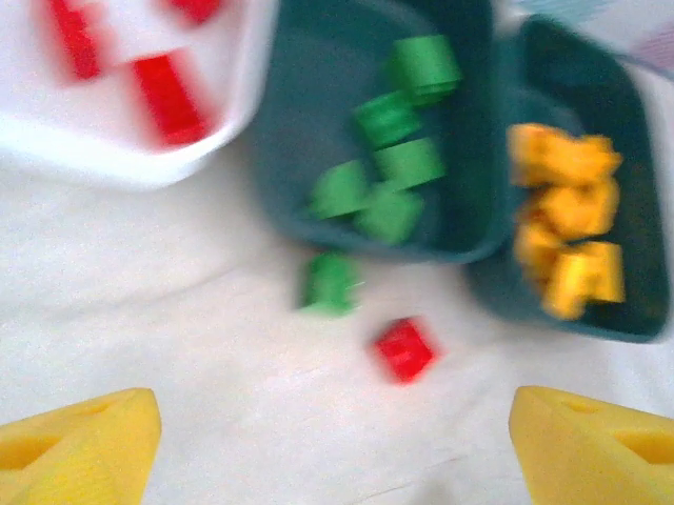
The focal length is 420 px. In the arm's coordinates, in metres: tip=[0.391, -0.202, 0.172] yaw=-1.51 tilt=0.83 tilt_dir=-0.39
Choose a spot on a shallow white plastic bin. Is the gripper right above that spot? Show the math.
Shallow white plastic bin: at (126, 168)
Where the gripper would land: (214, 386)
Offset right in the picture ≈ -0.055 m
Offset up in the picture ≈ 0.104 m
Picture right, in the arm's axes = (cos(yaw), sin(yaw)) = (cos(-1.51), sin(-1.51)) = (0.061, -0.998)
Picture up, in the arm's axes = (-sin(yaw), cos(yaw)) = (0.998, 0.061)
Move = offset right × picture right + offset up × picture up = -0.055 × (0.061, -0.998) + 0.104 × (0.998, 0.061) = (0.100, 0.061) m
Goal = tip + move = (0.391, -0.202) + (0.100, 0.061) = (0.491, -0.141) m
Distance to move = √(0.100² + 0.061²) = 0.117 m
Lined up (within 0.02 m)? 0.117 ≥ 0.02, so no
